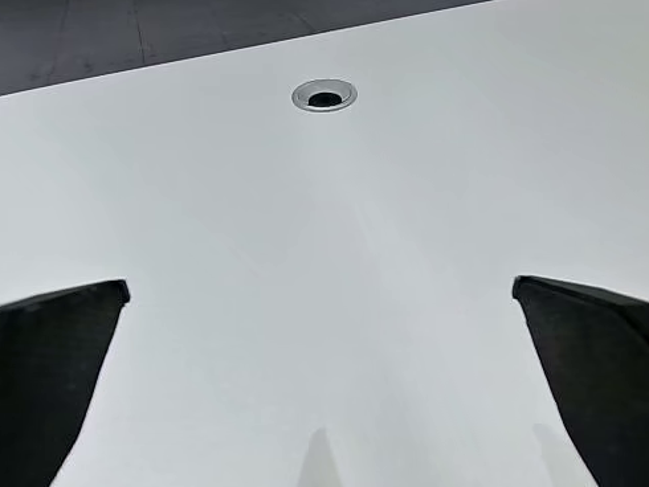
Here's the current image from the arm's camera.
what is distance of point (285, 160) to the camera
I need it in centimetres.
Around 33.8 centimetres.

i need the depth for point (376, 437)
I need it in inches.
I'd estimate 6.6 inches.

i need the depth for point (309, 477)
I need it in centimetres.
About 16.0 centimetres from the camera.

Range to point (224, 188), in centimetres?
About 31.8 centimetres.

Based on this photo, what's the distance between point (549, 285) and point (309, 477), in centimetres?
They're about 12.9 centimetres apart.

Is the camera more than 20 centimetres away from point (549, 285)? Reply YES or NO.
NO.

